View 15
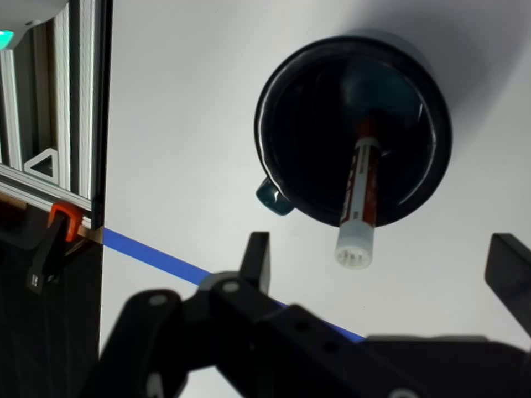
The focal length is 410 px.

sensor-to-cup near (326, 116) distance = 288 millimeters
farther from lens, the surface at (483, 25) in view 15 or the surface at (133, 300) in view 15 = the surface at (483, 25) in view 15
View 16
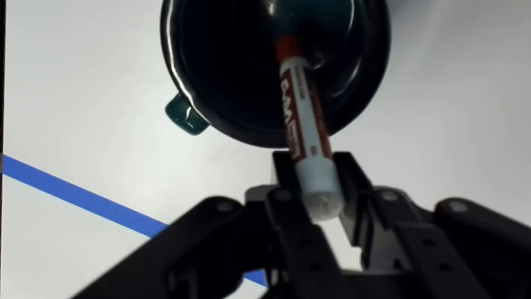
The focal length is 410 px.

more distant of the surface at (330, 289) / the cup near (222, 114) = the cup near (222, 114)
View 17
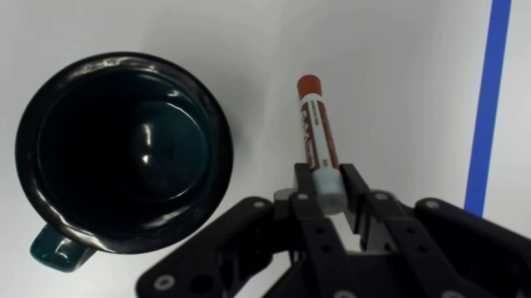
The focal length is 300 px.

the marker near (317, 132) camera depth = 180 millimeters
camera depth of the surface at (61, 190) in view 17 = 156 millimeters
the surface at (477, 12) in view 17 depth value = 308 millimeters
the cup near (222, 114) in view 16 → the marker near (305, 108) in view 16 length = 44 millimeters
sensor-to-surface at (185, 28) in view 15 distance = 306 millimeters
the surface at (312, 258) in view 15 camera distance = 361 millimeters
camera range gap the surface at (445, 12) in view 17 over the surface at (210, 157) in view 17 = 127 millimeters
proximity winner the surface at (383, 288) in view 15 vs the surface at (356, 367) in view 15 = the surface at (356, 367) in view 15
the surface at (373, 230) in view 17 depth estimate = 115 millimeters
